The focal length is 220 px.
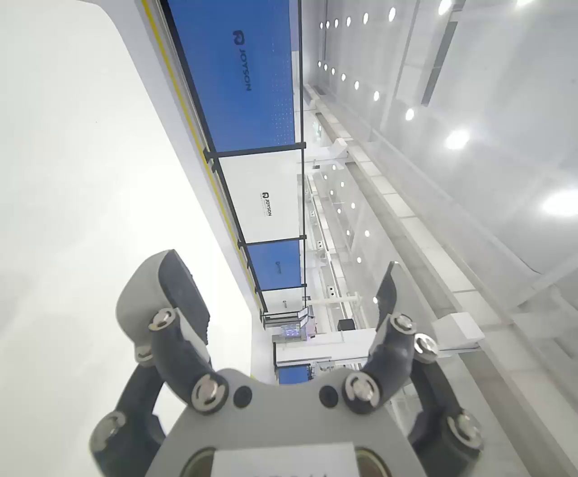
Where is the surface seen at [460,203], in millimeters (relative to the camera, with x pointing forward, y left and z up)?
(2808, -2428, 680)

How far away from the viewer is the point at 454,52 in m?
2.37

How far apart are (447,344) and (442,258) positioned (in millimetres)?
1267

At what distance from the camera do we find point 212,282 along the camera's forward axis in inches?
21.89

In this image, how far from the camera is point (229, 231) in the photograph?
8.741ft

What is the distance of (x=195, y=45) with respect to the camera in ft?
5.30

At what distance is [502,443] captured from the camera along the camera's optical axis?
7.552 feet

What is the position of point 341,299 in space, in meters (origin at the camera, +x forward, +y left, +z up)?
(4.880, -1.325, -1.140)

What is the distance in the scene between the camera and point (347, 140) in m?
4.96

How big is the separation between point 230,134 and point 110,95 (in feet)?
6.90

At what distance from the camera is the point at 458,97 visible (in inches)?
97.25

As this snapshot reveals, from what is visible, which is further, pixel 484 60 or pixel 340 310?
pixel 340 310

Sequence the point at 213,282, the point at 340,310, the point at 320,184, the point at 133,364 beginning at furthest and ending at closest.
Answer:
the point at 320,184 > the point at 340,310 > the point at 213,282 > the point at 133,364

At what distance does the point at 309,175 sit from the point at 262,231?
415.5cm

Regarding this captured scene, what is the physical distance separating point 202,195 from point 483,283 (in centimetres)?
375.9

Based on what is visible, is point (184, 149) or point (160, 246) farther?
point (184, 149)

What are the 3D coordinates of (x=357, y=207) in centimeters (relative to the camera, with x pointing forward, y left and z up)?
(519.4, -184.1, 113.5)

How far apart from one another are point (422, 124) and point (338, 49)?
3.49 m

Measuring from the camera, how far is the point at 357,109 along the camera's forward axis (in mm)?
4625

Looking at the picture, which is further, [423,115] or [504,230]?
[423,115]

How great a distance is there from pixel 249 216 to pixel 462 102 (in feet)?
9.71

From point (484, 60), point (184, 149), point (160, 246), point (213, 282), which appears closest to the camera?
point (160, 246)

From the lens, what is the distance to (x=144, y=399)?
0.234ft
